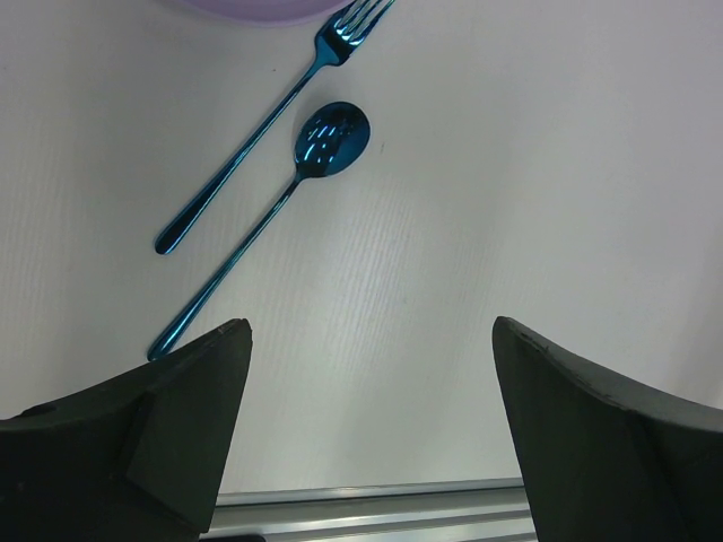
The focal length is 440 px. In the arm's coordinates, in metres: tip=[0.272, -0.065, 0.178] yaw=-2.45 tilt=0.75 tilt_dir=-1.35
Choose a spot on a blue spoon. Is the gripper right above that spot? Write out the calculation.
Blue spoon: at (332, 140)
Going straight down, the gripper lands at: (280, 252)
Offset right in the picture ≈ 0.031 m
Offset up in the picture ≈ 0.070 m
Picture right, in the arm's axes = (cos(yaw), sin(yaw)) = (cos(-2.45), sin(-2.45)) = (-0.770, -0.638)
Picture up, in the arm's axes = (-sin(yaw), cos(yaw)) = (0.638, -0.770)
Move = offset right × picture right + offset up × picture up = 0.031 × (-0.770, -0.638) + 0.070 × (0.638, -0.770) = (0.021, -0.074) m
New position = tip + move = (0.272, -0.065) + (0.021, -0.074) = (0.293, -0.139) m
Distance to move = √(0.021² + (-0.074)²) = 0.077 m
Lined up (within 0.02 m)? 0.077 ≥ 0.02, so no
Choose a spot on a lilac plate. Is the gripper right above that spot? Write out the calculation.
Lilac plate: at (252, 16)
Going straight down, the gripper lands at: (280, 252)
Offset right in the picture ≈ -0.012 m
Offset up in the picture ≈ 0.141 m
Picture right, in the arm's axes = (cos(yaw), sin(yaw)) = (cos(-2.45), sin(-2.45)) = (-0.770, -0.638)
Picture up, in the arm's axes = (-sin(yaw), cos(yaw)) = (0.638, -0.770)
Move = offset right × picture right + offset up × picture up = -0.012 × (-0.770, -0.638) + 0.141 × (0.638, -0.770) = (0.099, -0.101) m
New position = tip + move = (0.272, -0.065) + (0.099, -0.101) = (0.371, -0.166) m
Distance to move = √(0.099² + (-0.101)²) = 0.141 m
Lined up (within 0.02 m)? 0.141 ≥ 0.02, so no
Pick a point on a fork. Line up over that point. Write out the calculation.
Fork: at (353, 23)
Going straight down, the gripper lands at: (280, 252)
Offset right in the picture ≈ 0.050 m
Offset up in the picture ≈ 0.144 m
Picture right, in the arm's axes = (cos(yaw), sin(yaw)) = (cos(-2.45), sin(-2.45)) = (-0.770, -0.638)
Picture up, in the arm's axes = (-sin(yaw), cos(yaw)) = (0.638, -0.770)
Move = offset right × picture right + offset up × picture up = 0.050 × (-0.770, -0.638) + 0.144 × (0.638, -0.770) = (0.053, -0.143) m
New position = tip + move = (0.272, -0.065) + (0.053, -0.143) = (0.325, -0.208) m
Distance to move = √(0.053² + (-0.143)²) = 0.153 m
Lined up to begin with (within 0.02 m)? 0.153 ≥ 0.02, so no
